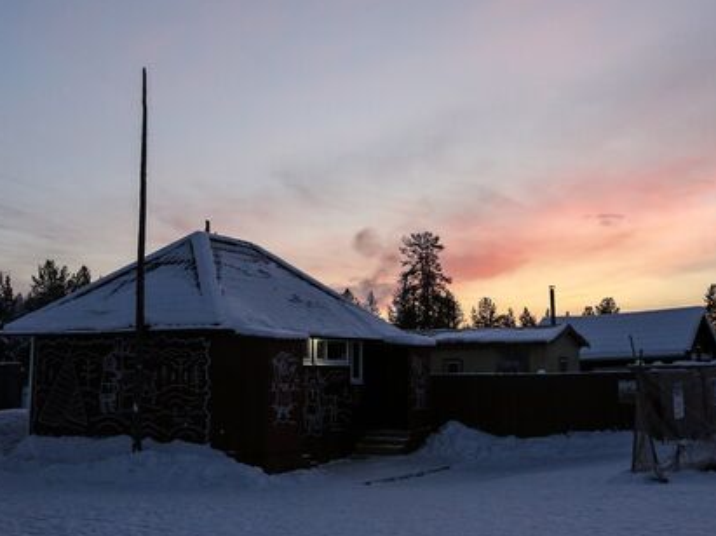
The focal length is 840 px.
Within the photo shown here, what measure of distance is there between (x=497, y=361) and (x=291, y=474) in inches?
730

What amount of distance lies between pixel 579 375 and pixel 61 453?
46.8 ft

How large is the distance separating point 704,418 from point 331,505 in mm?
7564

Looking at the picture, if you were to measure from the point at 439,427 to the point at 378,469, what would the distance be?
16.1 ft

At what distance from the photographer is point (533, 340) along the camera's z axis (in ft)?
117

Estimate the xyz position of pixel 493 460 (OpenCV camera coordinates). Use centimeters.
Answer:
(374, 530, 2304)

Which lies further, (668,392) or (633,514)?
(668,392)

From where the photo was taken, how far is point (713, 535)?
419 inches

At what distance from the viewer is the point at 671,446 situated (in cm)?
1868

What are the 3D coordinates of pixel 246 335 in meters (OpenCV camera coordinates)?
(-2.52, 1.53, 19.39)

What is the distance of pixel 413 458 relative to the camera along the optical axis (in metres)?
23.2

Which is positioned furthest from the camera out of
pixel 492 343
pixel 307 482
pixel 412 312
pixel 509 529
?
pixel 412 312

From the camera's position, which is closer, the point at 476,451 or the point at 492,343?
the point at 476,451

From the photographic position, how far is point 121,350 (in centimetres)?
2092

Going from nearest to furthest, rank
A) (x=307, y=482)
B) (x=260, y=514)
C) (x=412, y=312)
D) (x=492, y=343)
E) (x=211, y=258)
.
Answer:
1. (x=260, y=514)
2. (x=307, y=482)
3. (x=211, y=258)
4. (x=492, y=343)
5. (x=412, y=312)

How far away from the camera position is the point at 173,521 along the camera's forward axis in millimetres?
13519

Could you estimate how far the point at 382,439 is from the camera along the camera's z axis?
23904mm

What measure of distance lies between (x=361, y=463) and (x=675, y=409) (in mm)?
9057

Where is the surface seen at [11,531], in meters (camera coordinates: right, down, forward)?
(-5.01, 3.83, 12.66)

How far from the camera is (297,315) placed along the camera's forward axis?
22.5 m

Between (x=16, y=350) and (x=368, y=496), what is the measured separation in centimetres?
5835

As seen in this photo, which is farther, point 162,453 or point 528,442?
point 528,442

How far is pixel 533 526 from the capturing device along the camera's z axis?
1195 cm
